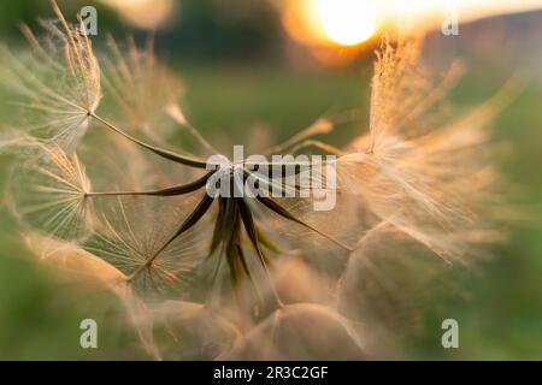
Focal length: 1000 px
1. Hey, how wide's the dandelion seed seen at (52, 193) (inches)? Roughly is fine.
Approx. 1 in
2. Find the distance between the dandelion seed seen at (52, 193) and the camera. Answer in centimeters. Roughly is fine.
Approx. 23 cm
